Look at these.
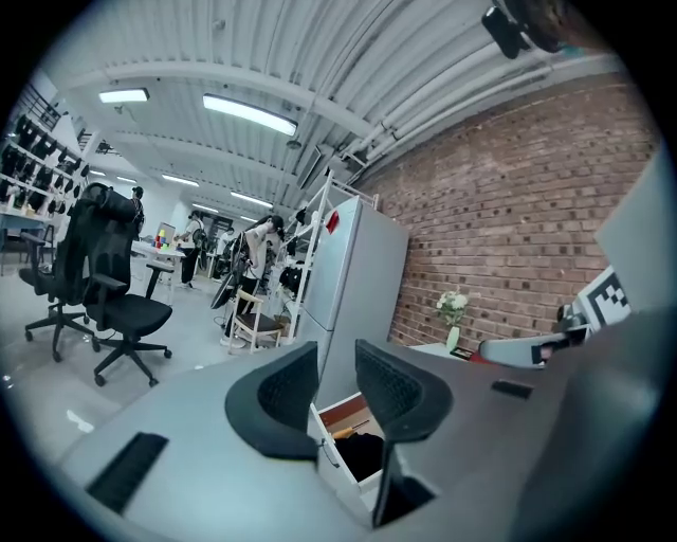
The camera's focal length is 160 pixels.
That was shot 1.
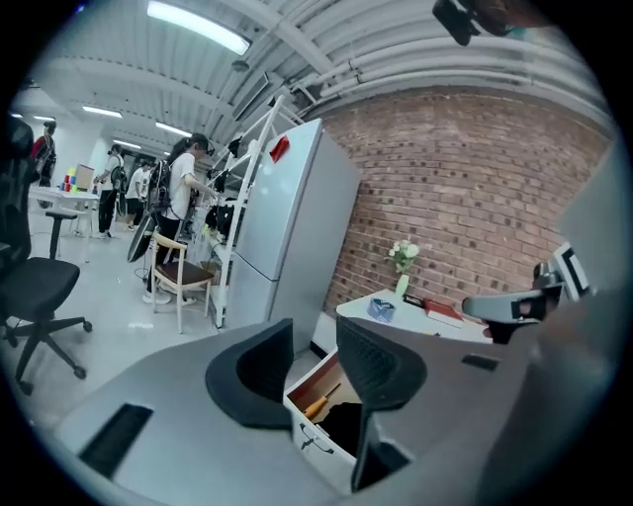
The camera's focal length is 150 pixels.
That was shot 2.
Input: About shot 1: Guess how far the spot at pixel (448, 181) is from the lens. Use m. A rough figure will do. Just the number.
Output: 1.0
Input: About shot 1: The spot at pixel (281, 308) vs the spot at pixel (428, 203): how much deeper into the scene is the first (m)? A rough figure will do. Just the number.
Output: 0.6
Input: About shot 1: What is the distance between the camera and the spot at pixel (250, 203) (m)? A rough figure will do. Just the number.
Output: 3.7
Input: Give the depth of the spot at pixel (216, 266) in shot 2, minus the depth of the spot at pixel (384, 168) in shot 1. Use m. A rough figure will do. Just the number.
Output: -0.7
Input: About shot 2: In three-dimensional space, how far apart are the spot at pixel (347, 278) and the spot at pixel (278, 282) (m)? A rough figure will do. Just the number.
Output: 0.6
